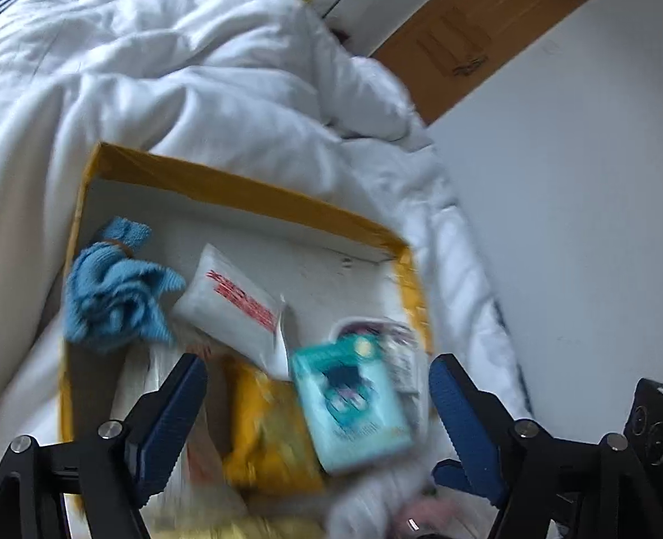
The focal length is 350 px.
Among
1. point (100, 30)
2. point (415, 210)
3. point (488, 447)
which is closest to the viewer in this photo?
point (488, 447)

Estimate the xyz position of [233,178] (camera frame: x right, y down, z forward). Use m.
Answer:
(-0.063, -0.059, 0.212)

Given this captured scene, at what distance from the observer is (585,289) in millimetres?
1202

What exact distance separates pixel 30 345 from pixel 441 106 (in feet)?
7.268

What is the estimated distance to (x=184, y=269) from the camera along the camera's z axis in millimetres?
208

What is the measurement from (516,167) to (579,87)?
58.6cm

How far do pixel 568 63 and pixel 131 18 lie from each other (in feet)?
6.321

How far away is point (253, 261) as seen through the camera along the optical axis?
0.830 feet

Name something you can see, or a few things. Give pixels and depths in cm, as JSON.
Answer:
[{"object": "yellow-rimmed white box", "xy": [231, 186], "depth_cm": 21.7}, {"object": "blue cloth", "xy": [118, 284], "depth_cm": 12.2}, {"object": "rumpled white duvet", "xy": [125, 67], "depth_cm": 29.2}, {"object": "brown door", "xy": [484, 16], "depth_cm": 163.6}, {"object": "yellow packet", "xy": [270, 426], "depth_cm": 16.2}, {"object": "teal tissue pack", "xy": [349, 406], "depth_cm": 18.7}]

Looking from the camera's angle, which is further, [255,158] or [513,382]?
[513,382]

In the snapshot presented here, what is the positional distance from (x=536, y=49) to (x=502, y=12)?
425mm

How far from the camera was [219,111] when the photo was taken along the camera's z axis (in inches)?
8.99

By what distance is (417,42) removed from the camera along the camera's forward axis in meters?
2.066

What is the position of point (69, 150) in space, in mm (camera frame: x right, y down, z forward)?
(-160, -73, 158)

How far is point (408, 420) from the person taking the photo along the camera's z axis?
0.689 ft

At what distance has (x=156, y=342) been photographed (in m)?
0.140

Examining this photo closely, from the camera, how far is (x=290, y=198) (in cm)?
24.8

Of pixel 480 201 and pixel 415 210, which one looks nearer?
pixel 415 210
